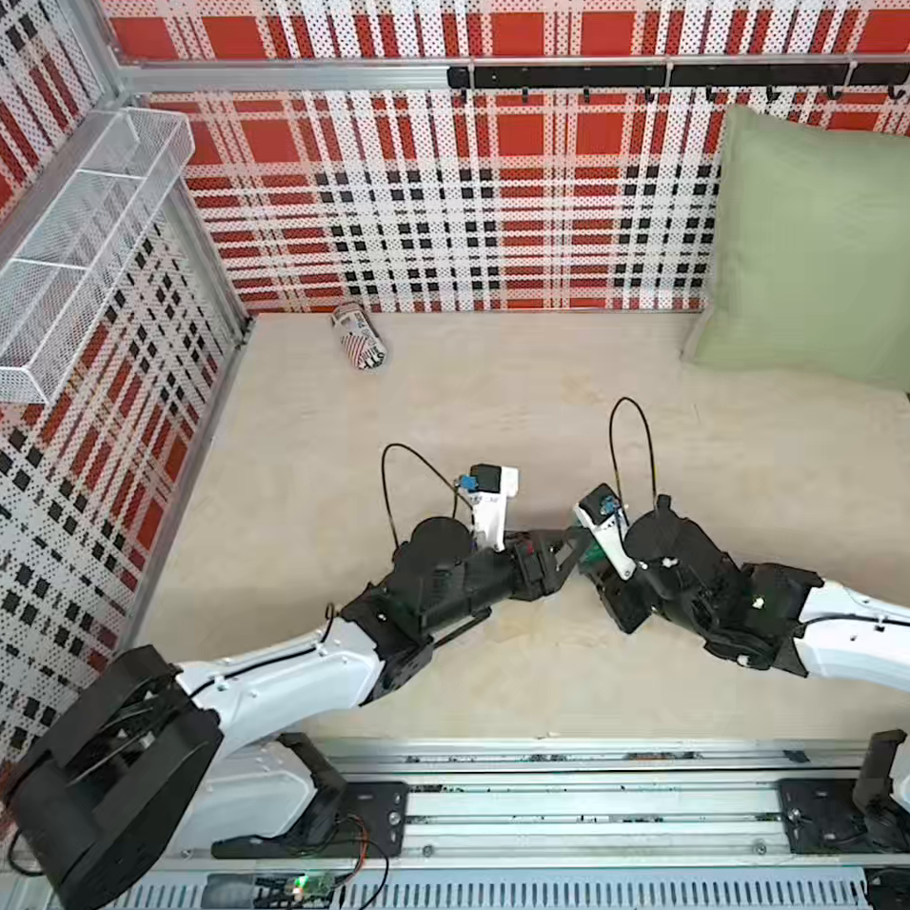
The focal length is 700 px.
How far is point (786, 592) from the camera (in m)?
0.578
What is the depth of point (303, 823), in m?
0.641
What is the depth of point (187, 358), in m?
1.138
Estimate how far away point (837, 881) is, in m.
0.717
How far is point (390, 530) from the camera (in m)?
0.634
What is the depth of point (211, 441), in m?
1.103
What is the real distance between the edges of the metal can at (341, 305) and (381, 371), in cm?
15.6
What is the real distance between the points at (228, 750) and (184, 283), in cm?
85.0
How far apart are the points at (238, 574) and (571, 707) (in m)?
0.476
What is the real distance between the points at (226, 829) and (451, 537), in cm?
28.5
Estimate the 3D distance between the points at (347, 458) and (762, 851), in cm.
73.1
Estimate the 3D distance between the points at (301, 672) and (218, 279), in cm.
82.9
